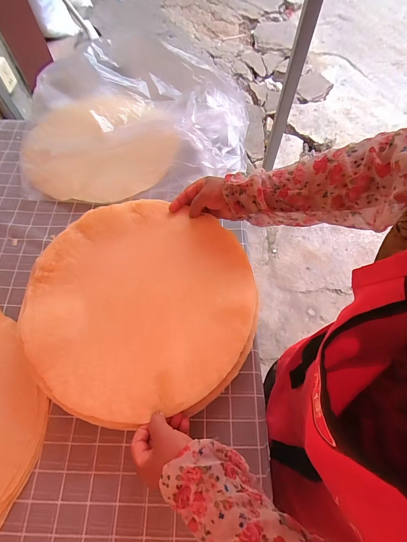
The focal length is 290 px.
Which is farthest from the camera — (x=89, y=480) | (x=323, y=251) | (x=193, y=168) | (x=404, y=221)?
(x=323, y=251)

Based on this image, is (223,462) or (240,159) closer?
(223,462)

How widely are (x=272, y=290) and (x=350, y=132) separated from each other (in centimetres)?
115.2

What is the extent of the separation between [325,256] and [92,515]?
1.288 metres

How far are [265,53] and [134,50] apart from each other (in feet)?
5.789

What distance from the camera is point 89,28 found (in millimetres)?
1612

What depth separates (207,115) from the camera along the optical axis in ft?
2.086

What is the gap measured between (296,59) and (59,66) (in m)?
0.643

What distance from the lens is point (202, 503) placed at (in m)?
0.281

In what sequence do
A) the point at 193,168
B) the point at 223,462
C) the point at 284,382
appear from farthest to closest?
the point at 284,382
the point at 193,168
the point at 223,462

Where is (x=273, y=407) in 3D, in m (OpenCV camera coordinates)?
(0.155, 0.302, 0.635)

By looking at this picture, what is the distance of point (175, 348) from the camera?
1.416ft

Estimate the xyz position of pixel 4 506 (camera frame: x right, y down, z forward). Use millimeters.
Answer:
(-267, 317, 385)

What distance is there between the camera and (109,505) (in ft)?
1.279

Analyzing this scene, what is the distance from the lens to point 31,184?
2.052 ft

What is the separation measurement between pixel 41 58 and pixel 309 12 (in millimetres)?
1085

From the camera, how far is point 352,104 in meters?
1.810

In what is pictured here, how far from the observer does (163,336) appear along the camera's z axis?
44.8 cm

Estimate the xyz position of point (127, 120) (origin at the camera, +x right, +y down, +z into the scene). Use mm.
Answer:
(-174, -344, 655)

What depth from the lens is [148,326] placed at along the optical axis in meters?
0.459

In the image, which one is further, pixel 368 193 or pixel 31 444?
pixel 31 444

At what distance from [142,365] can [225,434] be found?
0.524ft
